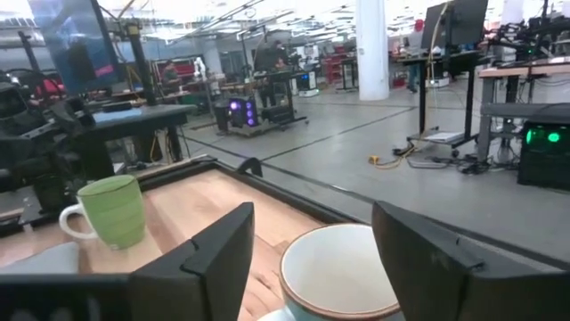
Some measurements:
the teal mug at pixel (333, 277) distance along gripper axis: 0.05 m.
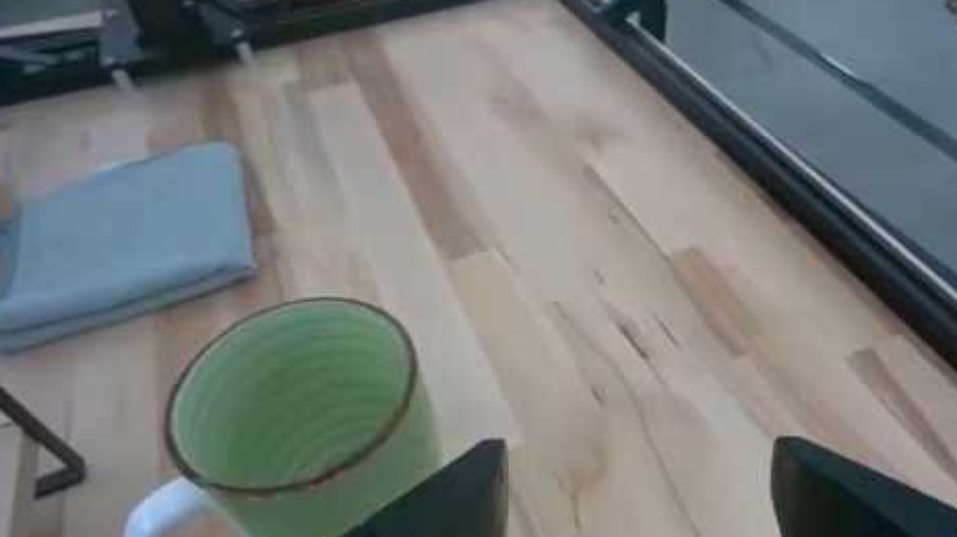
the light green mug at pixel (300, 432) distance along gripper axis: 0.16 m.
